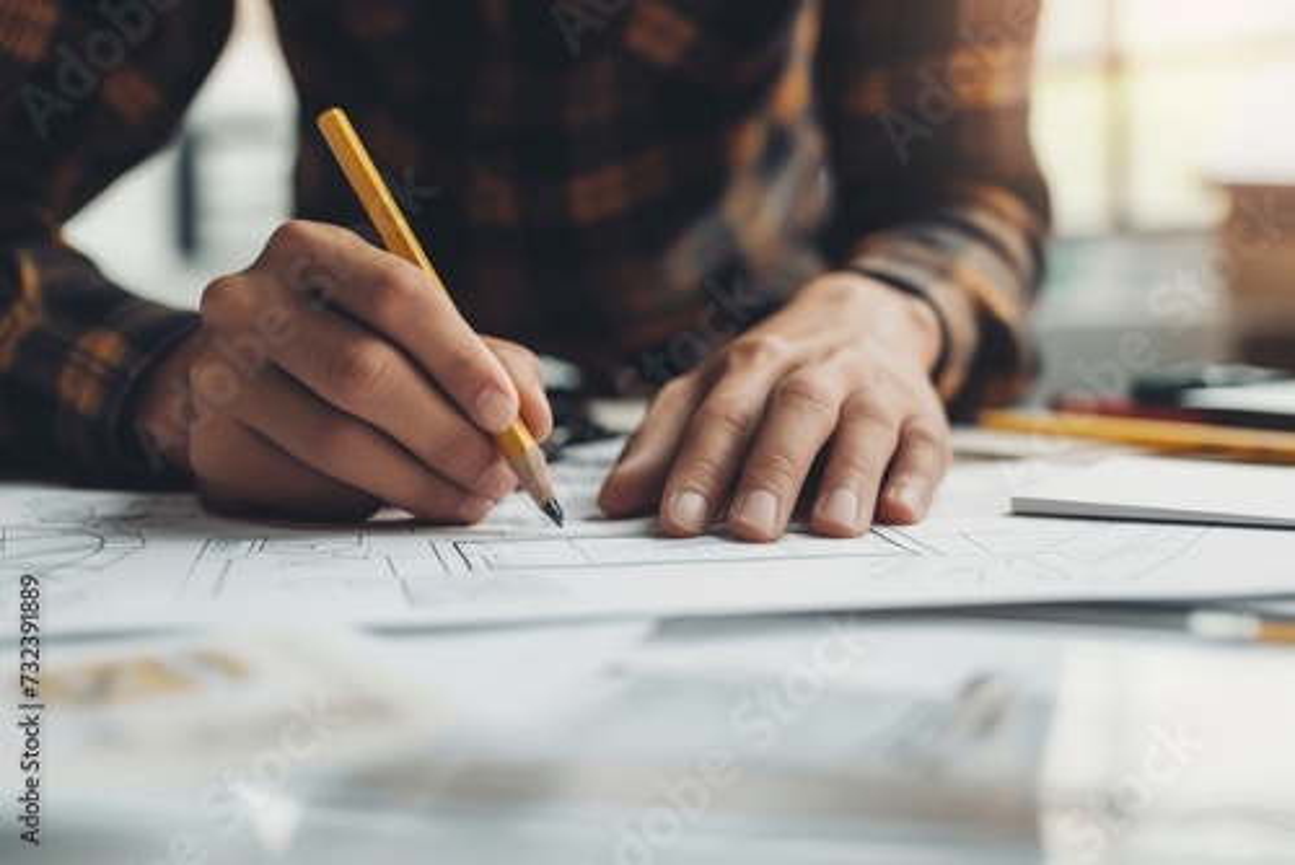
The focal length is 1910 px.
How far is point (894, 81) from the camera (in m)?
0.868
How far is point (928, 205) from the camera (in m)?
0.852
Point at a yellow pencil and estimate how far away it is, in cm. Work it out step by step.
Location: (413, 255)
Endpoints: (330, 110), (558, 524)
Span in the image = √((558 - 330)² + (524 - 110)²) = 473 px
Real span ≈ 14.5 cm
Distance = focal length · real span / span in the image = 1910 · 14.5 / 473 = 58.6 cm
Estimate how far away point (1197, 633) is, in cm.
47.2
